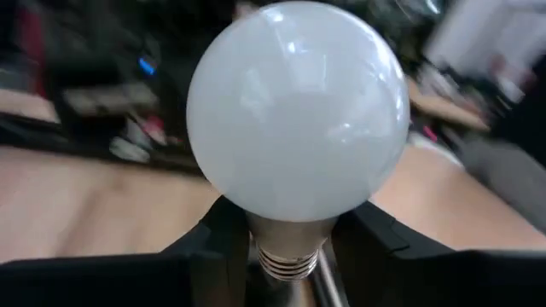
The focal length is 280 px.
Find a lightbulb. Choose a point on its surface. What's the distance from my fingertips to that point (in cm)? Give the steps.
Where the fingertips would meet: pixel (298, 197), depth ~ 10.9 cm
Lightbulb: pixel (299, 107), depth ~ 6.2 cm
Ahead = object depth - fingertip depth = 6.2 - 10.9 = -4.7 cm
Right of the fingertips ~ -0.4 cm
Down from the fingertips ~ -2.8 cm
Distance = sqrt(ahead**2 + right**2 + down**2) = sqrt((-4.7)**2 + (-0.4)**2 + (-2.8)**2) = 5.5 cm
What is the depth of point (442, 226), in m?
0.663
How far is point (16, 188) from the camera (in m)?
0.385
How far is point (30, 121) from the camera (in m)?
0.483
